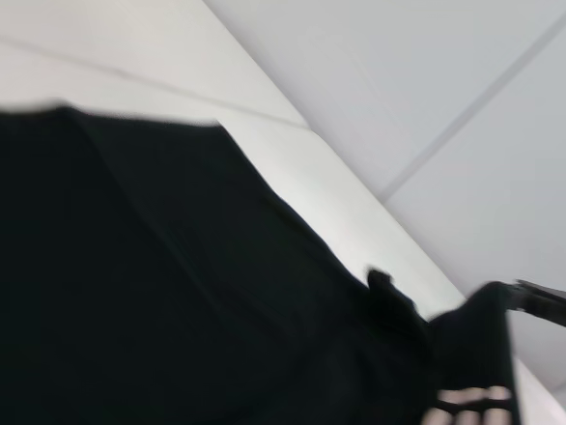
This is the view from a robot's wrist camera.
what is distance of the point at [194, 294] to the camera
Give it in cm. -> Its depth is about 39.8 cm.
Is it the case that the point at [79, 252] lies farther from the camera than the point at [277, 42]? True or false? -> False.
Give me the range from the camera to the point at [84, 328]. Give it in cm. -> It's about 31.1 cm away.
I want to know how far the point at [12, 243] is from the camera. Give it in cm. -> Somewhere near 31.7 cm.
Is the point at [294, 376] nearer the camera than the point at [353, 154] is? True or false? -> True.
